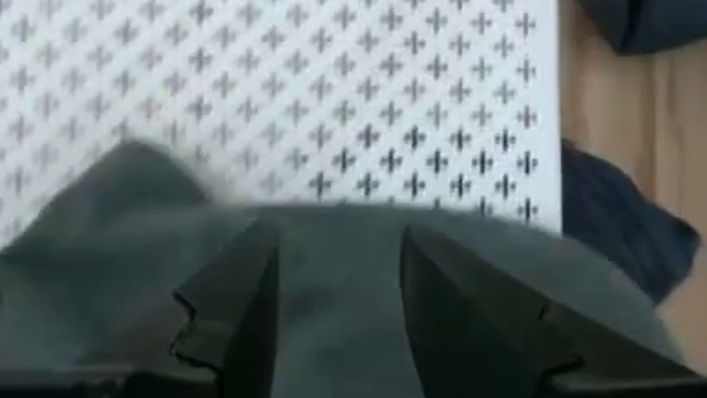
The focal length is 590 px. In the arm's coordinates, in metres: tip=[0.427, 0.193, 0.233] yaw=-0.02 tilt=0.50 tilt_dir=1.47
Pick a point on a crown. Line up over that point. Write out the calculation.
Crown: pixel (335, 305)
Going straight down, the gripper lands at: (313, 253)
Error right in the image ≈ 0.006 m
Error up in the image ≈ -0.017 m
Image right, in the arm's axes = (cos(yaw), sin(yaw)) = (cos(-0.02), sin(-0.02)) = (1.000, -0.020)
Image up, in the arm's axes = (-sin(yaw), cos(yaw)) = (0.020, 1.000)
Move = error right × image right + error up × image up = 0.006 × (1.000, -0.020) + (-0.017) × (0.020, 1.000) = (0.006, -0.017) m
Goal = tip + move = (0.427, 0.193) + (0.006, -0.017) = (0.433, 0.176) m
Length of the move = √(0.006² + (-0.017)²) = 0.018 m
Lined up already (within 0.02 m)? 0.018 < 0.02, so yes
